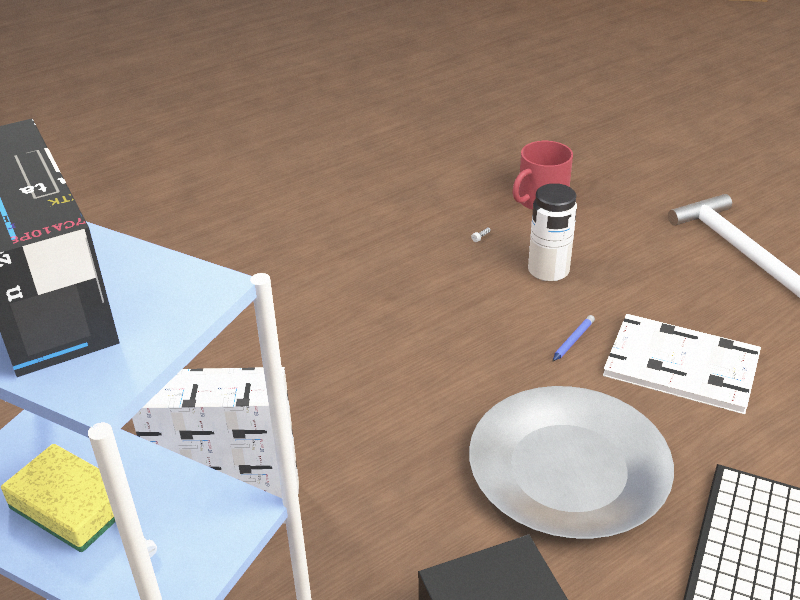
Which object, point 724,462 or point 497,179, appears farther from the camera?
point 497,179

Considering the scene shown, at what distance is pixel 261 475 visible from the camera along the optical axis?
106.2 centimetres

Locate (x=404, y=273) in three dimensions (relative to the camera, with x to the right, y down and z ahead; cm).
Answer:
(0.7, -4.1, 149.0)

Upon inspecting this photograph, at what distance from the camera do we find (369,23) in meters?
2.26

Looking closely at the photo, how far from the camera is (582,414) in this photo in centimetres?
123.1

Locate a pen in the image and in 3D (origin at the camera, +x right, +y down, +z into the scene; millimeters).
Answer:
(573,337), at (244, 53, 1348)

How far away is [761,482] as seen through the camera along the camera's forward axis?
1129mm

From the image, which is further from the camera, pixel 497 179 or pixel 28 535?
pixel 497 179

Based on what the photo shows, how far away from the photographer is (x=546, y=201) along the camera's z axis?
4.533ft

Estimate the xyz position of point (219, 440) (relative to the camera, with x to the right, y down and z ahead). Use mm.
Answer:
(-193, 150, 1027)

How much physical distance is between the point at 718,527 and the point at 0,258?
84.0 centimetres

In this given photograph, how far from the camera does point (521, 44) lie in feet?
7.05

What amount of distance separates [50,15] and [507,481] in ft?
5.86

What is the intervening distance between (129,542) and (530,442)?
26.77 inches

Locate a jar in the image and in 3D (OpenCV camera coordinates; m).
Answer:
(552, 232), at (0.223, -0.099, 1.404)

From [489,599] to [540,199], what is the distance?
2.076 feet

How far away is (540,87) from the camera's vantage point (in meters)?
1.98

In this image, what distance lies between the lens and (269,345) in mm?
700

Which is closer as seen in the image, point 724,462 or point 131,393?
point 131,393
